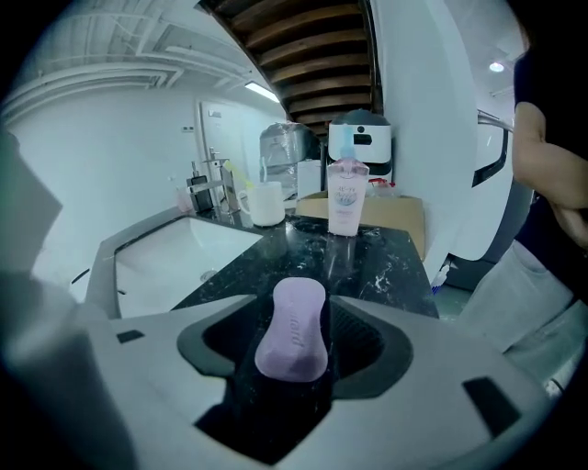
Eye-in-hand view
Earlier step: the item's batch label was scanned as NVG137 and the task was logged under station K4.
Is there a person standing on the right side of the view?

Yes

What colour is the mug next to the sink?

White

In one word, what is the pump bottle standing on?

Countertop

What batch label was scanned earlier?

NVG137

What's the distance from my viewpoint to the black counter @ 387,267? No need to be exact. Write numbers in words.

Eighteen centimetres

